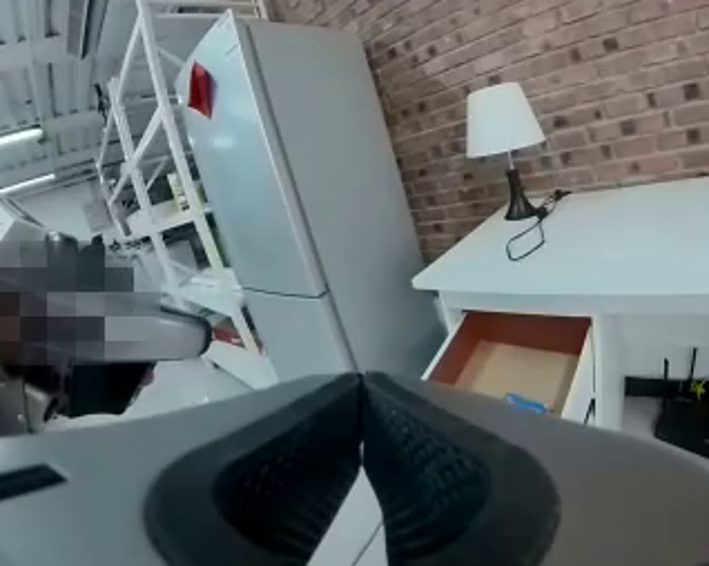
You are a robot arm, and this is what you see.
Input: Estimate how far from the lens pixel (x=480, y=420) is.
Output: 7.5 centimetres or so.
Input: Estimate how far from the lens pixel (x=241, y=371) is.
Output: 172.5 centimetres or so.
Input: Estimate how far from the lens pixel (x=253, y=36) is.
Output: 75.7 centimetres or so.
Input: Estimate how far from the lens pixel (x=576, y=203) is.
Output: 80.5 centimetres or so.
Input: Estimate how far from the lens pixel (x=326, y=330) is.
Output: 102.7 centimetres or so.
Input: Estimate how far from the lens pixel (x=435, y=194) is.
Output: 124.9 centimetres or so.
